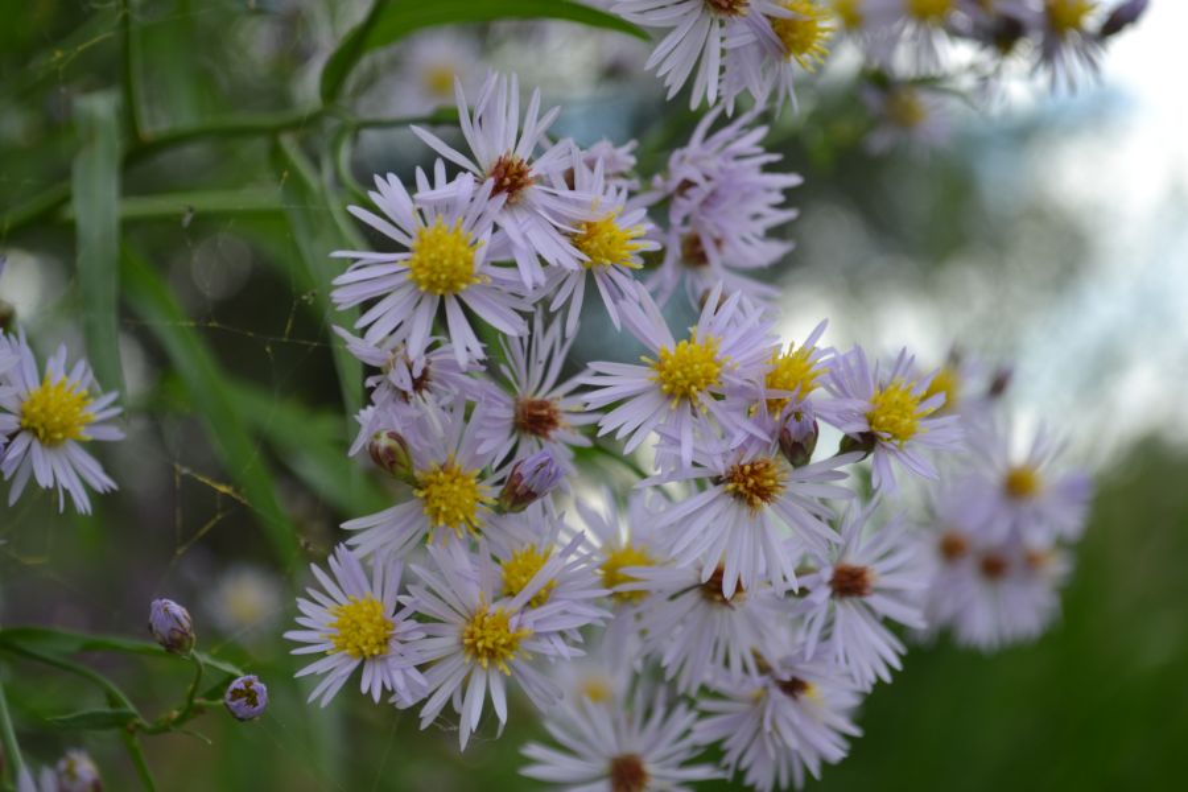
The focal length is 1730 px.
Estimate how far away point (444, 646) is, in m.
0.244
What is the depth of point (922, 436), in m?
0.260
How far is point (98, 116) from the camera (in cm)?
30.8
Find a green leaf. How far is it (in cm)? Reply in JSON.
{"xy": [210, 403], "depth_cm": 30.2}
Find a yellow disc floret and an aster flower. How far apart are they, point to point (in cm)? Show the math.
Yellow disc floret: pixel (452, 496), depth: about 24.8 cm
Aster flower: pixel (516, 176), depth: about 24.6 cm
Gap across the image: about 4.7 cm
Depth gap = 24.8 - 24.6 = 0.2 cm
Straight-line distance = sqrt(gap across the image^2 + depth gap^2) = sqrt(4.7^2 + 0.2^2) = 4.7 cm
